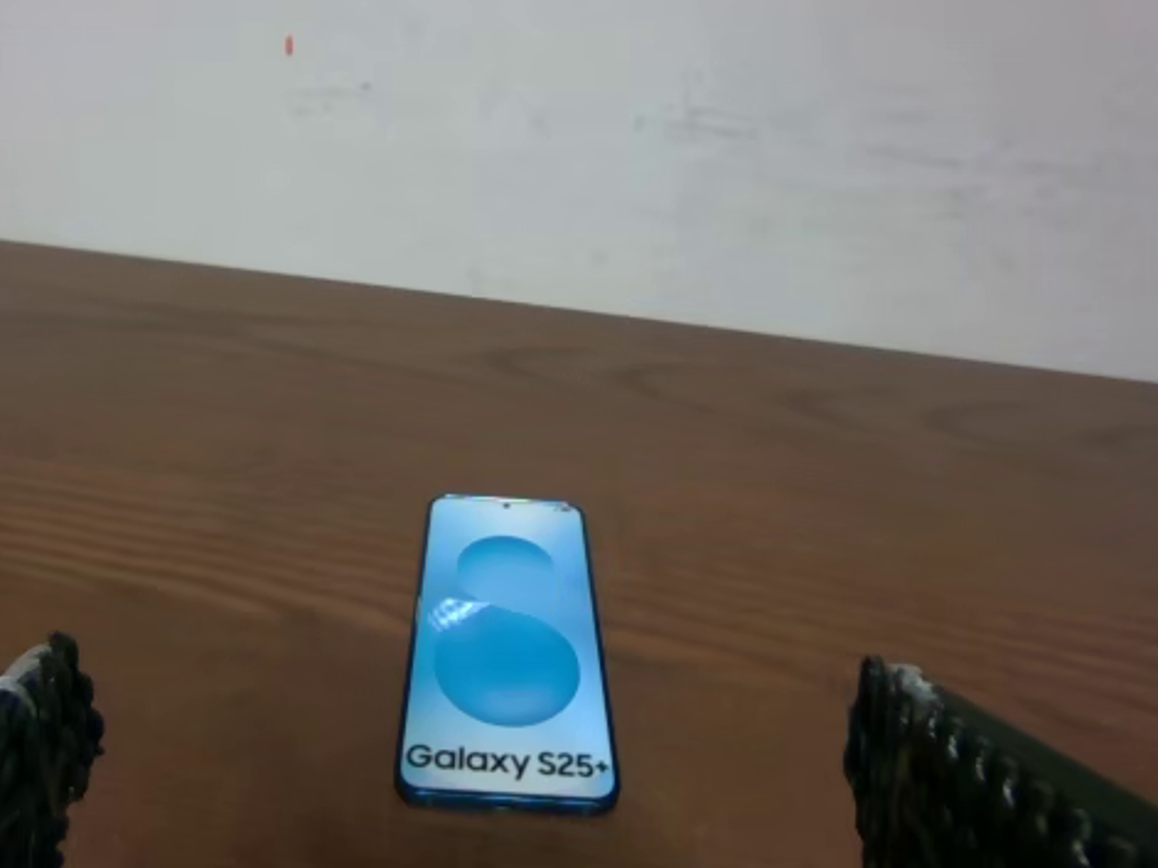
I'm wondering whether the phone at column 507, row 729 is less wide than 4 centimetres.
no
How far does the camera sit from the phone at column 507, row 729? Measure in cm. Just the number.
28.0
